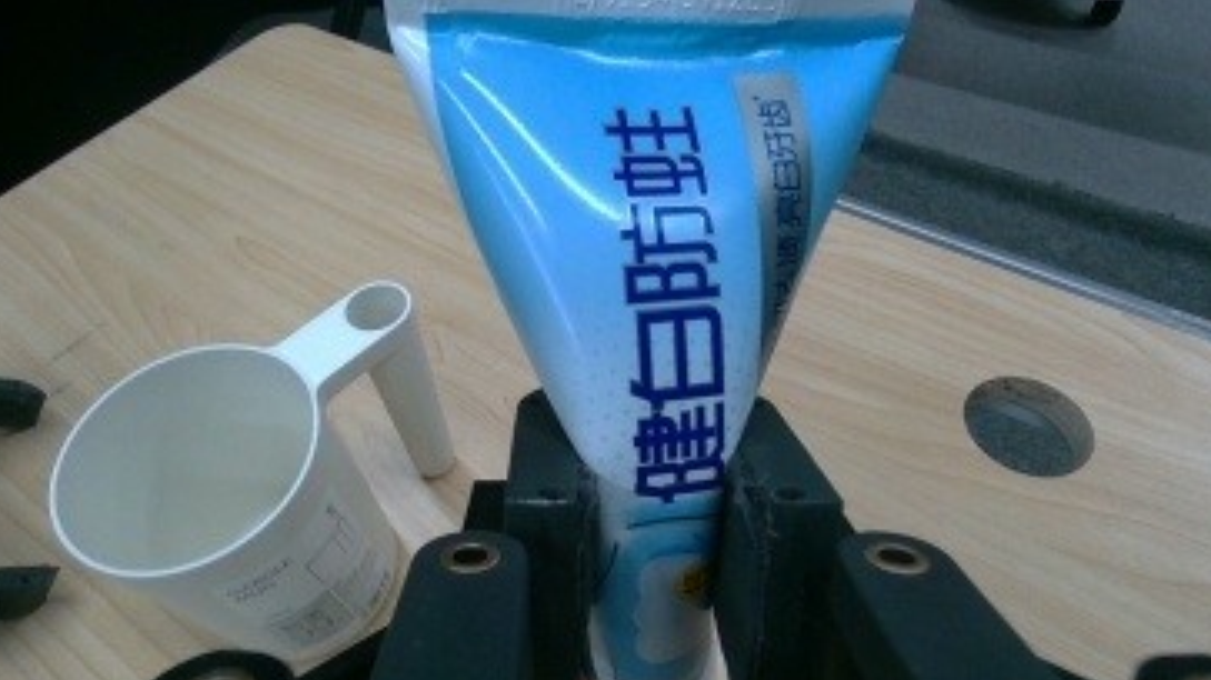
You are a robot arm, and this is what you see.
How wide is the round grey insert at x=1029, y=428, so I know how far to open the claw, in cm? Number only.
5.0
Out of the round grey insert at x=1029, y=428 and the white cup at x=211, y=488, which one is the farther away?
round grey insert
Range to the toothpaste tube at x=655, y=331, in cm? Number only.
7.9
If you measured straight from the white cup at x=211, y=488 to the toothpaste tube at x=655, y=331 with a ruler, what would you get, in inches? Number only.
8.9
